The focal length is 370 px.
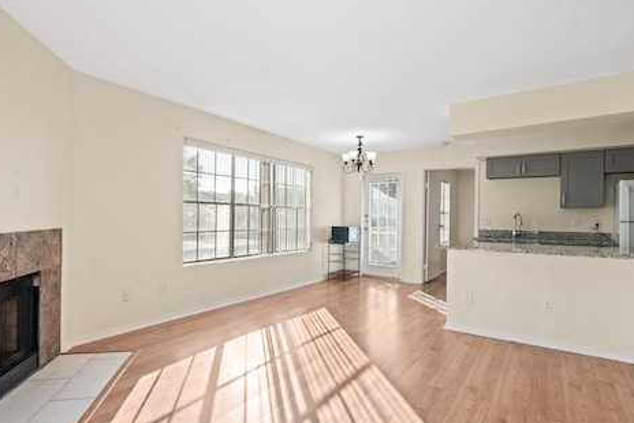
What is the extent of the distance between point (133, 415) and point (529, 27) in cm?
360

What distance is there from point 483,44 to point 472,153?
3693 millimetres

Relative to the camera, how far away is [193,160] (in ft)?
14.7

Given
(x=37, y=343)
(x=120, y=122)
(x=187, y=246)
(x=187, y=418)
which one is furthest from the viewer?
(x=187, y=246)

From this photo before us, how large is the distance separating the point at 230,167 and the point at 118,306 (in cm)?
228

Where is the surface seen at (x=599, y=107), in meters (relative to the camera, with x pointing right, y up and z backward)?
(2.51, 0.94, -3.48)

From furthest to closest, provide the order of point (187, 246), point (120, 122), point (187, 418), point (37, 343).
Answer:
point (187, 246) > point (120, 122) > point (37, 343) > point (187, 418)

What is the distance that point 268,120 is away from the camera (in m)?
4.86

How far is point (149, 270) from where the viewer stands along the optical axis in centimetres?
388

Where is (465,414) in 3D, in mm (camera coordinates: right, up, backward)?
(940, -1303, -2437)

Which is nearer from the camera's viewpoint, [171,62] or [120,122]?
[171,62]

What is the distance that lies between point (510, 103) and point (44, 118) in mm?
4271

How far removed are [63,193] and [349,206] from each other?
17.6 ft

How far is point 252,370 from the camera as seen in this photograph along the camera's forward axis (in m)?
2.94

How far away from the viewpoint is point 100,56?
2.90 m

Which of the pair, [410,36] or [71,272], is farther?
[71,272]

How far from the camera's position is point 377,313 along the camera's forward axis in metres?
4.80

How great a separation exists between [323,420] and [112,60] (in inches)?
125

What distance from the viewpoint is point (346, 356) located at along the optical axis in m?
3.30

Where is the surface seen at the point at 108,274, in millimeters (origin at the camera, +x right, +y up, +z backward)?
(-2066, -626, -3491)

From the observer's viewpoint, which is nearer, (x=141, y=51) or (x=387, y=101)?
(x=141, y=51)

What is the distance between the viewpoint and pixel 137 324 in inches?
148

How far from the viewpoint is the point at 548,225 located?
17.4ft
